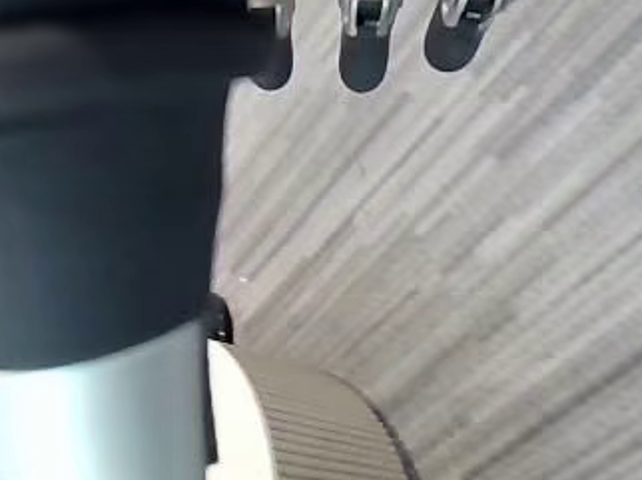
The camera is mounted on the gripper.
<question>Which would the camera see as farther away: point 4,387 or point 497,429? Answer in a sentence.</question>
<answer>I think point 497,429.</answer>
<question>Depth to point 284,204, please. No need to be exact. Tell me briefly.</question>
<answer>1288 millimeters from the camera.</answer>
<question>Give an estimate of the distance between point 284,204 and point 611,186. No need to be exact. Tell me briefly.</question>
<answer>Straight line: 697 millimeters.</answer>
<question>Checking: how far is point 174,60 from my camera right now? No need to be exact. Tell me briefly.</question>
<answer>About 47 millimeters from the camera.</answer>
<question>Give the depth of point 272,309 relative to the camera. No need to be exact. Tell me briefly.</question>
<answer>1196 millimeters or so.</answer>
